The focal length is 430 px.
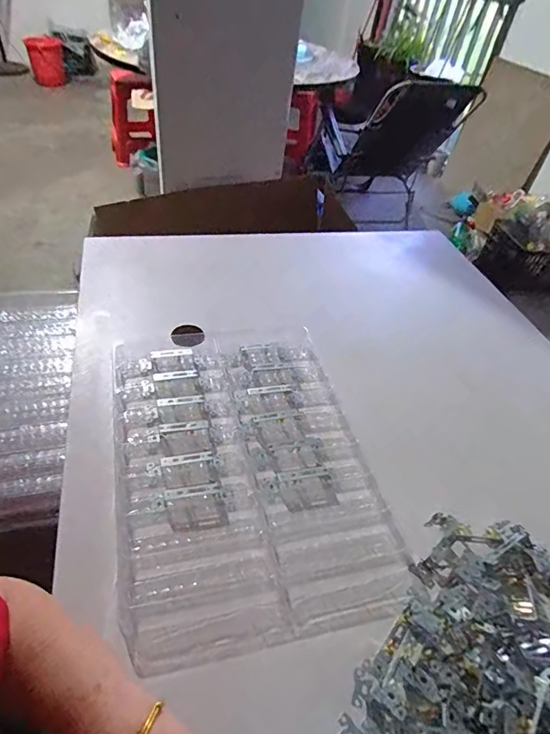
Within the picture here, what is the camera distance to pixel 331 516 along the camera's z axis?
1.782ft

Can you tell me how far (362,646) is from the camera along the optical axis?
432 millimetres

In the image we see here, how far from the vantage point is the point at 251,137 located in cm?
201.1

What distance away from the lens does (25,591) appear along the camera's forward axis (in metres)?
0.375

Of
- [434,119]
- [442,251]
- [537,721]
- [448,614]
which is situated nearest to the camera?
[537,721]

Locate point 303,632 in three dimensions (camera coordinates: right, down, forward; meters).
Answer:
(0.031, 0.286, 0.439)

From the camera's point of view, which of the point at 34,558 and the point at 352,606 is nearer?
the point at 352,606

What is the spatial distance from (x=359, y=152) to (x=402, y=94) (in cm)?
35.5

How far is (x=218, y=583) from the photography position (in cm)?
46.5

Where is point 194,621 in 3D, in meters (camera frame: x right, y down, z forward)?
(-0.087, 0.275, 0.434)

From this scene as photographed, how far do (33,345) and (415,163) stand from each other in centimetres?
247.7

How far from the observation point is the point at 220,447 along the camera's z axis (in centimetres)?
60.5

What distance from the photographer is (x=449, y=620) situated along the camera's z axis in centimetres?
45.0

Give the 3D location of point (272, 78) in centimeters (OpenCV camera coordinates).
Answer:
(-1.5, -117.0, 183.8)

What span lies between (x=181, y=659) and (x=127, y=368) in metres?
0.435

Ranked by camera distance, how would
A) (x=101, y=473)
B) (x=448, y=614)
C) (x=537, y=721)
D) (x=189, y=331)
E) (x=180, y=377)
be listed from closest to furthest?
(x=537, y=721) → (x=448, y=614) → (x=101, y=473) → (x=180, y=377) → (x=189, y=331)

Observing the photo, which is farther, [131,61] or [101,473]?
[131,61]

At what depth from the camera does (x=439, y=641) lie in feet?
1.417

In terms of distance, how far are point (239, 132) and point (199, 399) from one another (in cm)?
171.4

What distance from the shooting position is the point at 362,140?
239.9 cm

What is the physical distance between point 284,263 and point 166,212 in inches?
44.06

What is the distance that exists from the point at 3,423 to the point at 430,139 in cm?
251.3

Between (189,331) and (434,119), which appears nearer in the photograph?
(189,331)
